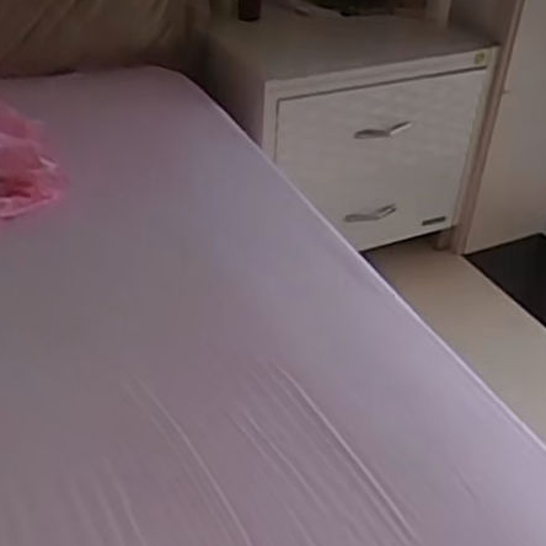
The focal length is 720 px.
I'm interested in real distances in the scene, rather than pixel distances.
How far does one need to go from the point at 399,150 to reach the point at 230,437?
909 millimetres

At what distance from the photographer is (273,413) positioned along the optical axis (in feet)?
2.183

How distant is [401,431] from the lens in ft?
2.185

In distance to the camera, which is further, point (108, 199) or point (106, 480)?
point (108, 199)

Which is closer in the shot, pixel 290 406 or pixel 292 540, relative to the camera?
pixel 292 540

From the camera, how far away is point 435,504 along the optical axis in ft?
1.977

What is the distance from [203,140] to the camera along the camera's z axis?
1.010m

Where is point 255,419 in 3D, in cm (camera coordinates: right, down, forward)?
(-1.6, 13.2, 65.9)

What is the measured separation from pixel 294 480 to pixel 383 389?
0.142 meters

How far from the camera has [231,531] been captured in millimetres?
577

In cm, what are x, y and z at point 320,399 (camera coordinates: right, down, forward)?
(4.5, 11.8, 68.9)

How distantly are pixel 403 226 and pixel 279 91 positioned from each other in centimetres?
50.0

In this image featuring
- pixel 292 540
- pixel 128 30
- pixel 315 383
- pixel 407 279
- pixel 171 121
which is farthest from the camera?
pixel 407 279

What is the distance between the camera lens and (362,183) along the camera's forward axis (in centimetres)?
143.7

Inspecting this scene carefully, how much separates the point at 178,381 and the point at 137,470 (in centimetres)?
9.7

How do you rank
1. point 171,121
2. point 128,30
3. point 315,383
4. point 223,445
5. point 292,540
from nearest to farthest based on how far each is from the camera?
point 292,540 < point 223,445 < point 315,383 < point 171,121 < point 128,30

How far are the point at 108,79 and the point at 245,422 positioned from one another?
75.0cm

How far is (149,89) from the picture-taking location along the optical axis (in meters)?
1.180

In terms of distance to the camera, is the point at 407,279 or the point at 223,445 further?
the point at 407,279

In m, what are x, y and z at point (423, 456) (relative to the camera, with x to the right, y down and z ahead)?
(0.132, 0.161, 0.642)

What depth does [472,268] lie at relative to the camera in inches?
66.00

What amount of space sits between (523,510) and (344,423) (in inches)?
6.51

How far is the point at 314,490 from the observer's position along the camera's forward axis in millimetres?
611
